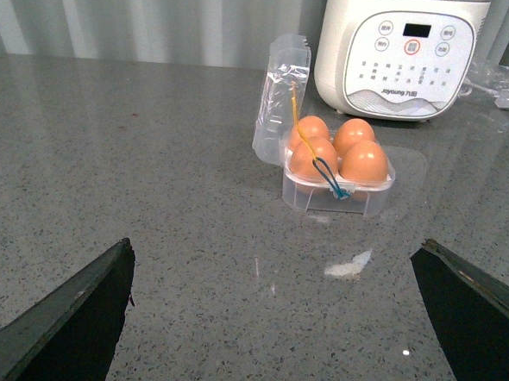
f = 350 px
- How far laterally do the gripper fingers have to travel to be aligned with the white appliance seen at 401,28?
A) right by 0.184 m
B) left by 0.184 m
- A
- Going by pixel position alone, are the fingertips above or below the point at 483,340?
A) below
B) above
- B
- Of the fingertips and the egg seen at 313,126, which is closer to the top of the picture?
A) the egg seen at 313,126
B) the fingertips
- A
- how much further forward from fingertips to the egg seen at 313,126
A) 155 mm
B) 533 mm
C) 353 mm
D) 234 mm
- D
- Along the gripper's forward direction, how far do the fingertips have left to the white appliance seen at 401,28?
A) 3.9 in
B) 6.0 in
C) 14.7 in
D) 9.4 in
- C
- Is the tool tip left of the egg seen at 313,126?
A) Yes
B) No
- A
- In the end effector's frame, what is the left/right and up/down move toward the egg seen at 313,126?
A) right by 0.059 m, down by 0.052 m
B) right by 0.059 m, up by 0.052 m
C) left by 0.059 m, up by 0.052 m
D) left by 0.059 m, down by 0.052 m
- A
